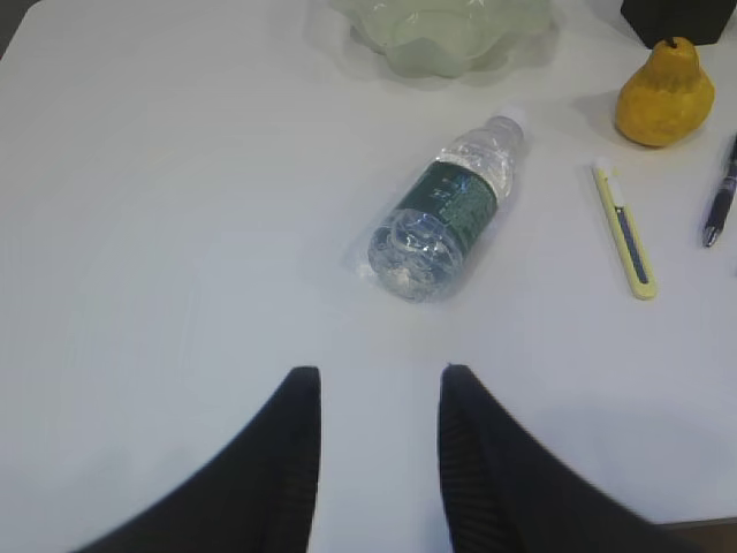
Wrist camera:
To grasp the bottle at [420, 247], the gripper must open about 2.1in.
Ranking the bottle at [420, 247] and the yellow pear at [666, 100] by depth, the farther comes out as the yellow pear.
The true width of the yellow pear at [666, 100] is 2.6in.
